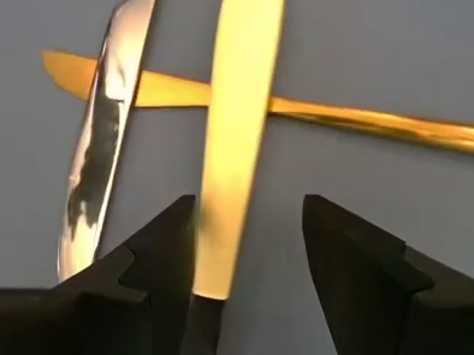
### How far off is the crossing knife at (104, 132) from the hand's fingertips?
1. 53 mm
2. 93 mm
1. 53 mm

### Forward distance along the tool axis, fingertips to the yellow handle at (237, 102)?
9 mm.

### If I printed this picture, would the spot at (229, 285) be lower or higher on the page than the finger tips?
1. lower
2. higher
1. lower

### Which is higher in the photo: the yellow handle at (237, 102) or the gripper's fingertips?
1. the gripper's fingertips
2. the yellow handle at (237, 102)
2. the yellow handle at (237, 102)

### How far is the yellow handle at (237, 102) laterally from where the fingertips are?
Left 3 mm.

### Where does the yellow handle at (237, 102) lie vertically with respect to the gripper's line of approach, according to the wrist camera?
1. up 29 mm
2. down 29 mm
1. up 29 mm

